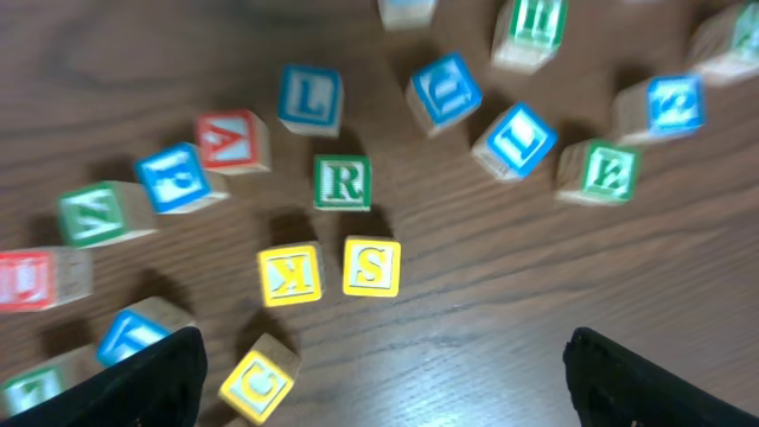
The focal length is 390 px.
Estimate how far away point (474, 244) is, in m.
0.243
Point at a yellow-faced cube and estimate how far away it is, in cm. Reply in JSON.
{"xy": [372, 253], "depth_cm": 20.8}
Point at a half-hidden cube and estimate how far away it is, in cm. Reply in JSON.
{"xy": [444, 95], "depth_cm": 21.1}
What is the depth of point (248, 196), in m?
0.235
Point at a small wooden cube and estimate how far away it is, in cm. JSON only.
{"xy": [259, 383], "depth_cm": 20.5}
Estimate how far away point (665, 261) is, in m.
0.250
